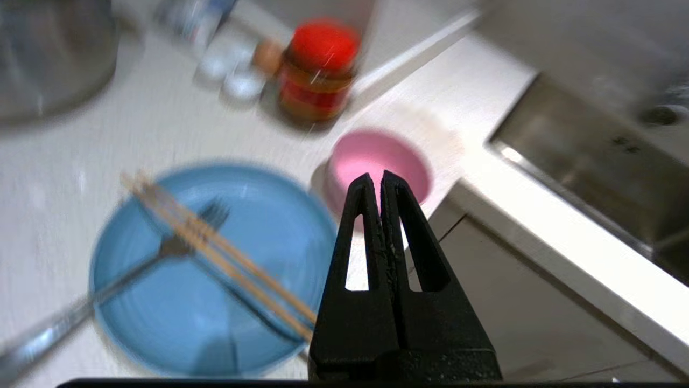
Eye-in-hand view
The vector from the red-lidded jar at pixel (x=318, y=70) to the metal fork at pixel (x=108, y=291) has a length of 11.4 inches.
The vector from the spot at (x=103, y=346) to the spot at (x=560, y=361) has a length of 25.9 inches.
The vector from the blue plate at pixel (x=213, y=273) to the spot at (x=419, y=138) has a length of 13.6 inches.
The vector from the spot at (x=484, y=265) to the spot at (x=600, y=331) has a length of 7.1 inches.
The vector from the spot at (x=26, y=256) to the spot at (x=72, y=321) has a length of 2.8 inches.
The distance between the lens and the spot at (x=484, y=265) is 22.0 inches.
